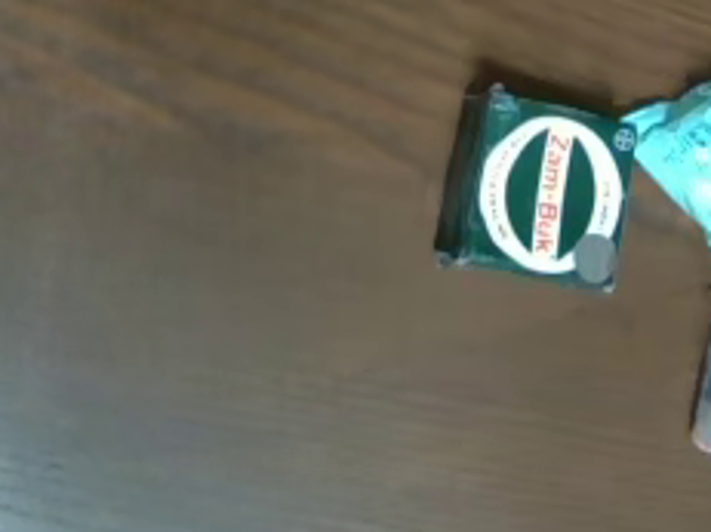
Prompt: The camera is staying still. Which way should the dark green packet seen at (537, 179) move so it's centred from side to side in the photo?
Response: Left.

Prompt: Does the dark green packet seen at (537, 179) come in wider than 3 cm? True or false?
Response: True.

